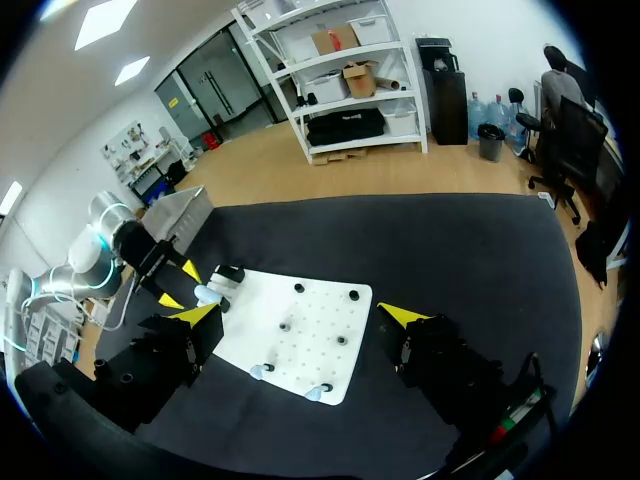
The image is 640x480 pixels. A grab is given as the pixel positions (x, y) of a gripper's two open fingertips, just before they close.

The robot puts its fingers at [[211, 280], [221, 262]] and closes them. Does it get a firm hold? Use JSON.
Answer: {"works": false, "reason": "misses"}

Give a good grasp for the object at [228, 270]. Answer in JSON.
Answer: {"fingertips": [[229, 287], [237, 265]]}

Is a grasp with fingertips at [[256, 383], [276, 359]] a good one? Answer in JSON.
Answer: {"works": true}

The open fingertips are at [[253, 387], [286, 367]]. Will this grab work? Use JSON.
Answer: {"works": true}

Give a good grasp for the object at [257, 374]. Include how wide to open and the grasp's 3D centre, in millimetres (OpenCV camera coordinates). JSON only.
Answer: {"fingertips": [[264, 349], [264, 393]], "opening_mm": 62, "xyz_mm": [-54, 176, 225]}

